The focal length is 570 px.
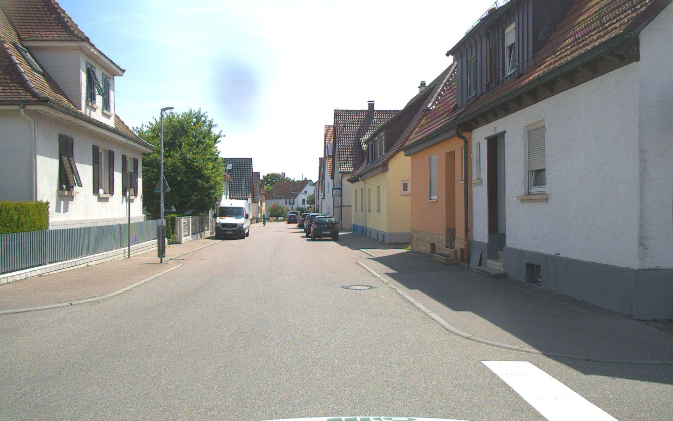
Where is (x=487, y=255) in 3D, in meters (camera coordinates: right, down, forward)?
(3.58, 1.15, 13.95)

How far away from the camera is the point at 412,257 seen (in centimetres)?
1893

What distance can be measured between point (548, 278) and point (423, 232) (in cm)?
979

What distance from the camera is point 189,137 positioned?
3777cm

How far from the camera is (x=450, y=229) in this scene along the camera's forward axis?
57.2 ft

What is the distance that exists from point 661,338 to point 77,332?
24.3 ft

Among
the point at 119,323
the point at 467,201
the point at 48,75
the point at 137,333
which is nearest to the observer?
the point at 137,333

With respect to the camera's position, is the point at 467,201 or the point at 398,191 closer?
the point at 467,201

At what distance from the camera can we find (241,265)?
1726 cm

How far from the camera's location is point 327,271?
1519 centimetres

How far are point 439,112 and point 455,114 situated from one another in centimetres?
260

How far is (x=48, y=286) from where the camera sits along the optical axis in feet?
39.6

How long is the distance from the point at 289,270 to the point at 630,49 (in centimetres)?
1011

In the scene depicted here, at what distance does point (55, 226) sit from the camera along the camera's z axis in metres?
16.9

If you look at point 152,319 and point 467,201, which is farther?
point 467,201

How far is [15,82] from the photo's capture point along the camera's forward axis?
16194 mm

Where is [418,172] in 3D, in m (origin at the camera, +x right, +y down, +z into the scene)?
(2.88, -1.25, 21.34)

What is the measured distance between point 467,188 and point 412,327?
26.2 ft

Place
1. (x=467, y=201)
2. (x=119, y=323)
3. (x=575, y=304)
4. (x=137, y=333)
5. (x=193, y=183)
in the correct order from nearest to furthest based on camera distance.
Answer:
(x=137, y=333) → (x=119, y=323) → (x=575, y=304) → (x=467, y=201) → (x=193, y=183)

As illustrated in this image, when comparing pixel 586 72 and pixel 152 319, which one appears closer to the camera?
pixel 152 319

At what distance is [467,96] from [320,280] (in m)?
7.44

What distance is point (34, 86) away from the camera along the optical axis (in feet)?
54.5

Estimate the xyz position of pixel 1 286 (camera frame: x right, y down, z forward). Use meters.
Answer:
(-7.32, 1.62, 12.16)
